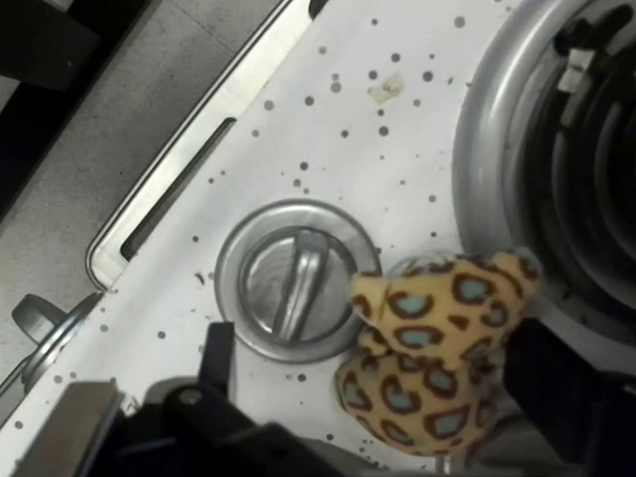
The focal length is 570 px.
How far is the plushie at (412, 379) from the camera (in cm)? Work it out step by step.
Actual size ≈ 5.7 cm
Edges: (390, 446), (455, 257)
Size in the image = √((455 - 390)² + (446 - 257)²) = 200 px
Depth = focal length · actual size / size in the image = 570 · 5.7 / 200 = 16.2 cm
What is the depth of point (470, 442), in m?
0.16
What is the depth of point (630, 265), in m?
0.17
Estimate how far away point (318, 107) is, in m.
0.18
